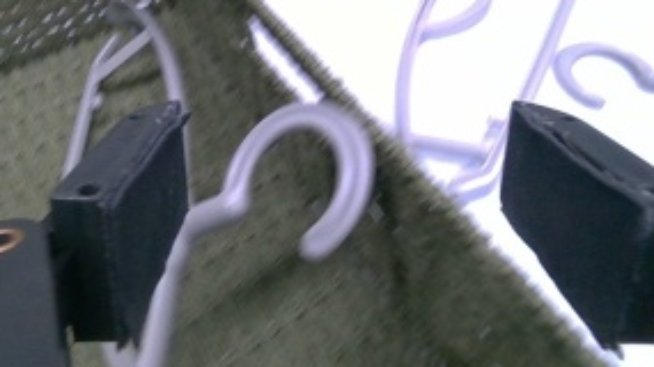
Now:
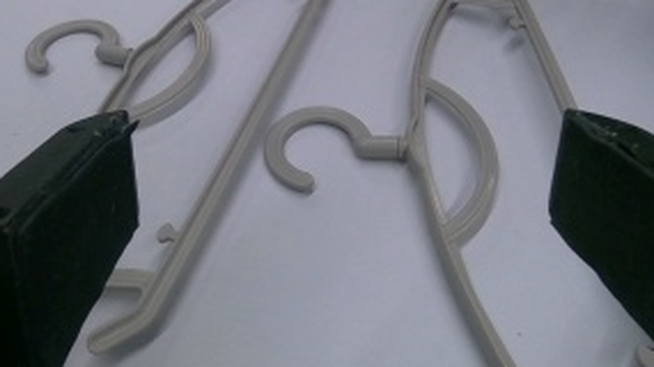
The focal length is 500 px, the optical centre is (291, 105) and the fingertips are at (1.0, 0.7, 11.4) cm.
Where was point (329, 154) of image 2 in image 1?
[615, 80]
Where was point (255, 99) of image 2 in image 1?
[550, 28]
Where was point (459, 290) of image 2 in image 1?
out of view
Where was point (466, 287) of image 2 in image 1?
out of view
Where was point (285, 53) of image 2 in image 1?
out of view
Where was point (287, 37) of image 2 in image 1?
out of view
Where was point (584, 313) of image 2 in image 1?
out of view
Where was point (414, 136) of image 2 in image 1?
out of view
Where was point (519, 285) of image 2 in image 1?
out of view
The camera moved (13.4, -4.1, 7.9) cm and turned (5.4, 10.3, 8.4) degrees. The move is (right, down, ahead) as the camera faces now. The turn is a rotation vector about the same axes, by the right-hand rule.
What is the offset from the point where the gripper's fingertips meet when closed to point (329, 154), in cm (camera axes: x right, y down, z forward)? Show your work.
Match in image 1: (615, 80)
Lens distortion: small
Corrected for the turn = (615, 80) rotated by (-5.4, -10.3, -8.4) degrees = (496, 91)
Disparity in x = 496 - 329 = 167 px
Pixels from centre = 496 - 291 = 205 px
Depth = (focal length * move right - pixels from centre * move ahead) / disparity = (500 * 13.4 - 205 * 7.9) / 167 = (6700 - 1619.5) / 167 = 5080.5 / 167 = 30.4 cm
Right of the camera = (x - centre x) * depth / focal length = (329 - 291) * 30.4 / 500 = 2.3 cm
Down from the camera = (y - centre y) * depth / focal length = (154 - 105) * 30.4 / 500 = 3.0 cm
Offset = (right, down, depth) - fingertips = (2.3, 3.0, 30.4) - (1.0, 0.7, 11.4) = (1.3, 2.3, 19.0) cm
Between the fingers? no
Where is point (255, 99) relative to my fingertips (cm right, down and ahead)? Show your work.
Match in image 1: (550, 28)
Lens distortion: small
Corrected for the turn = (550, 28) rotated by (-5.4, -10.3, -8.4) degrees = (433, 52)
Disparity in x = 433 - 255 = 178 px
Pixels from centre = 433 - 291 = 142 px
Depth = (focal length * move right - pixels from centre * move ahead) / disparity = (500 * 13.4 - 142 * 7.9) / 178 = (6700 - 1121.8) / 178 = 5578.2 / 178 = 31.3 cm
Right of the camera = (x - centre x) * depth / focal length = (255 - 291) * 31.3 / 500 = -2.3 cm
Down from the camera = (y - centre y) * depth / focal length = (99 - 105) * 31.3 / 500 = -0.4 cm
Offset = (right, down, depth) - fingertips = (-2.3, -0.4, 31.3) - (1.0, 0.7, 11.4) = (-3.3, -1.1, 19.9) cm
Between the fingers? no
